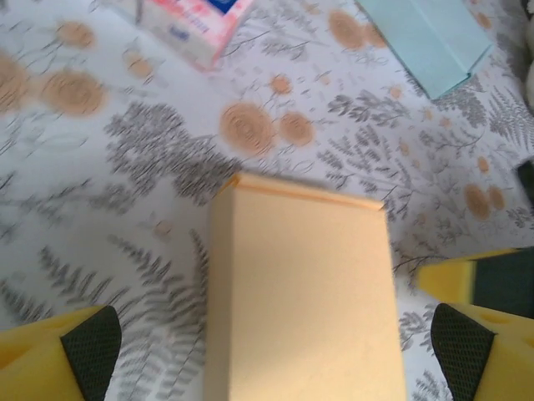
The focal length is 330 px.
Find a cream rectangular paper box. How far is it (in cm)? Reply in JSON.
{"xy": [303, 311], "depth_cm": 15.9}
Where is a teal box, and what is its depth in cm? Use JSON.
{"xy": [435, 37], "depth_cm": 31.5}
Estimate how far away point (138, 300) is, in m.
0.165
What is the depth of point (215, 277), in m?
0.174
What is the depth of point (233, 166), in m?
0.214
